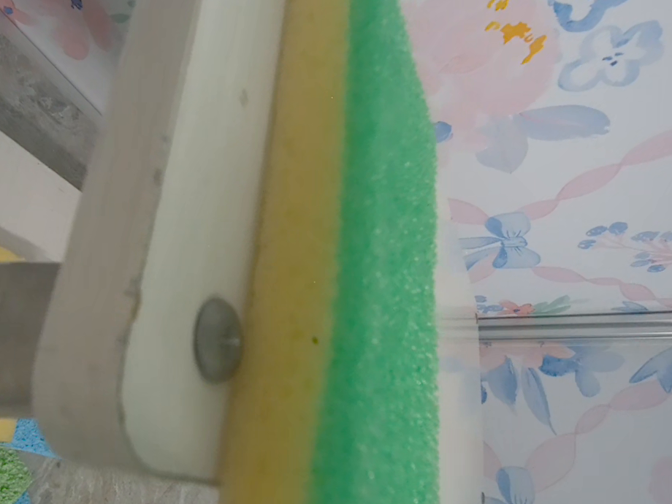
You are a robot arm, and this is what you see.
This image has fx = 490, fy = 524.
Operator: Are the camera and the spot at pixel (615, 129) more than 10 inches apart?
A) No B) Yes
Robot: B
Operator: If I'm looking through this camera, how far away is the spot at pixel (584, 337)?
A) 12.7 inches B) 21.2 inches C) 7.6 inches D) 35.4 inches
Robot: D
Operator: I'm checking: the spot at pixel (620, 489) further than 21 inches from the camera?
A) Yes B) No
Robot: A
